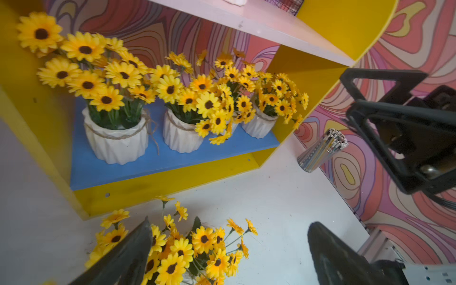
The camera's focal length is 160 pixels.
the sunflower pot at pixel (x=114, y=149) or the blue board at pixel (x=92, y=172) closer to end-of-arm tool	the sunflower pot
